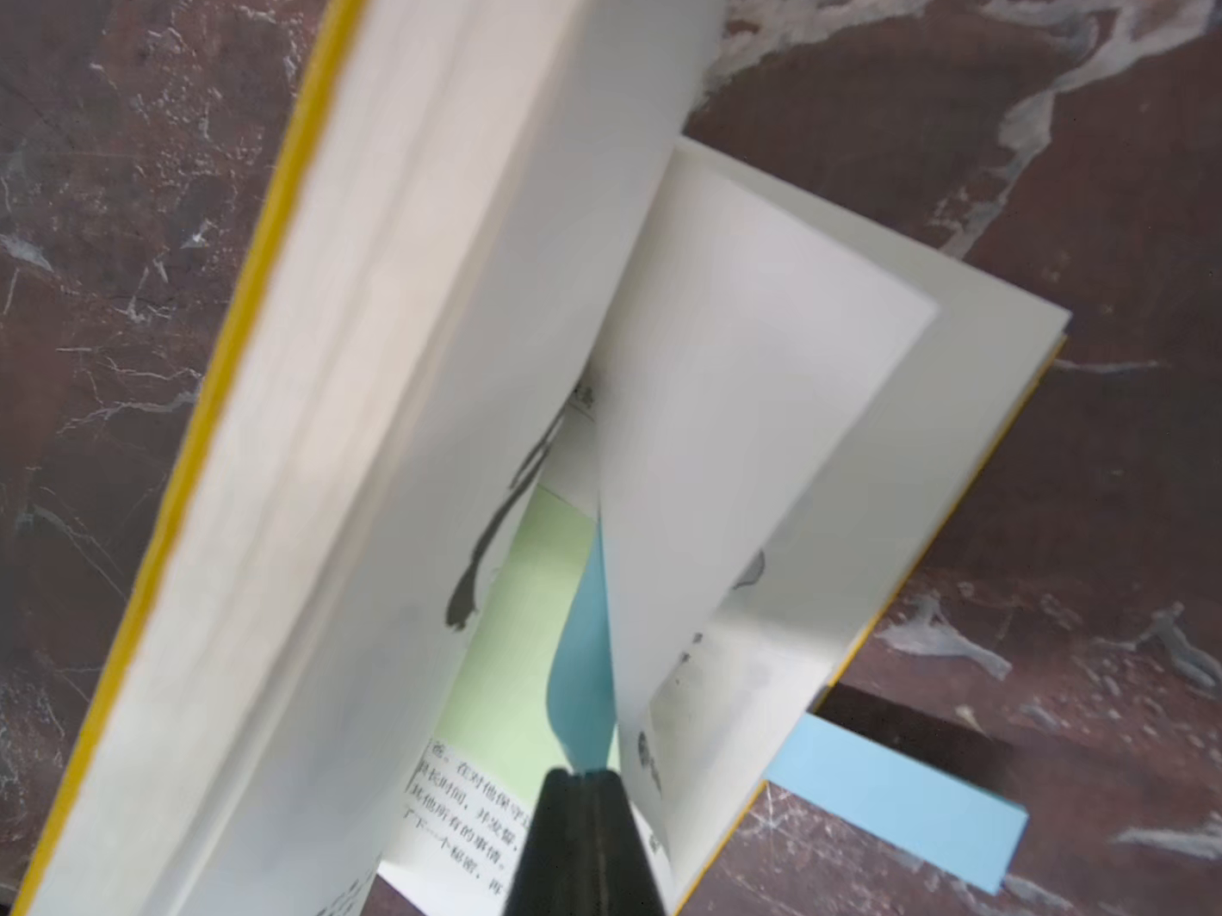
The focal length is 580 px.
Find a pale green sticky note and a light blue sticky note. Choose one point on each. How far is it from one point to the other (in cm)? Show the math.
Pale green sticky note: at (492, 725), depth ~ 16.4 cm
Light blue sticky note: at (916, 807), depth ~ 12.8 cm
Difference across the image ~ 9.9 cm
Depth difference = 16.4 - 12.8 = 3.6 cm
Straight-line distance = sqrt(difference across the image**2 + depth difference**2) = sqrt(9.9**2 + 3.6**2) = 10.5 cm
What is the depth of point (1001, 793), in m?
0.13
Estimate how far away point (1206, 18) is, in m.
0.11
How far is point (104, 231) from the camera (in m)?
0.23
